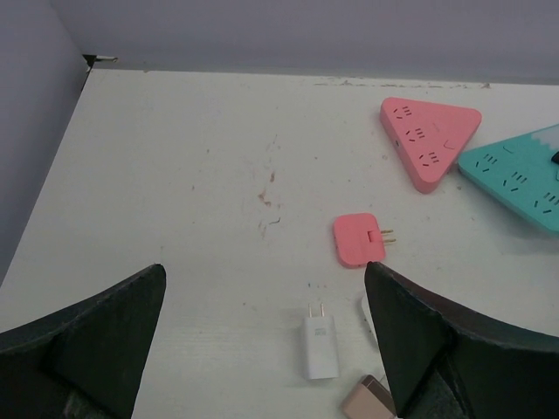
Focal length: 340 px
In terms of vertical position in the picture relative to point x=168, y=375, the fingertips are further up.
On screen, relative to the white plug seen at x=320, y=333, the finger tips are higher.
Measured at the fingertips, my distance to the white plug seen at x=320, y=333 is 199 mm.
